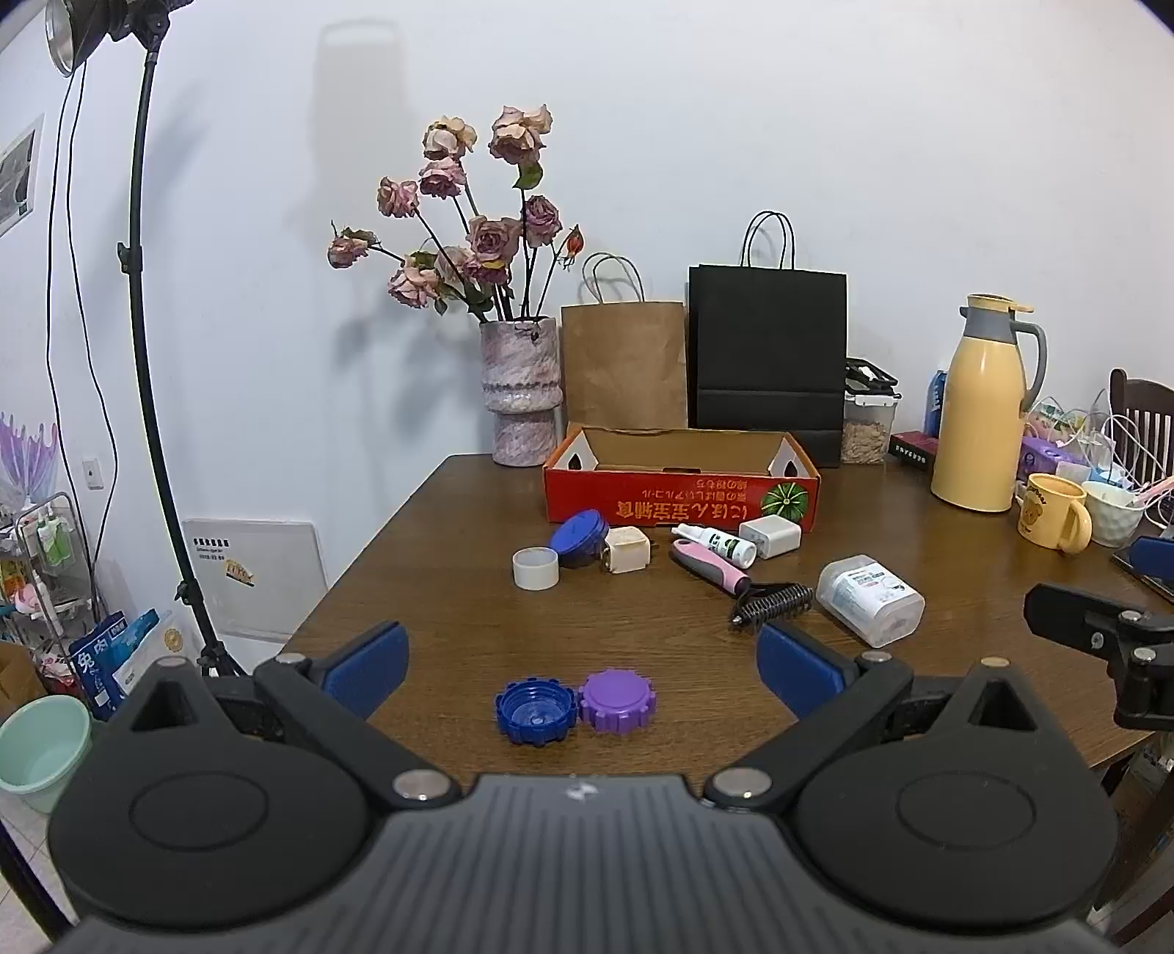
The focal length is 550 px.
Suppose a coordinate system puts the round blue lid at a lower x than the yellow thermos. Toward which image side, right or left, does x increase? right
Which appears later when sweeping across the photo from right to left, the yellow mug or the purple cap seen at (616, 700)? the purple cap
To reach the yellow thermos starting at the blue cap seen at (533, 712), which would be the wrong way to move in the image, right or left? left
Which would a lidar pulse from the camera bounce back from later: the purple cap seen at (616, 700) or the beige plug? the beige plug
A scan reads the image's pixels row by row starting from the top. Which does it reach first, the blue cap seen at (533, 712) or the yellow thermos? the yellow thermos
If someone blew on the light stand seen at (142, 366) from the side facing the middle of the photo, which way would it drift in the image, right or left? left
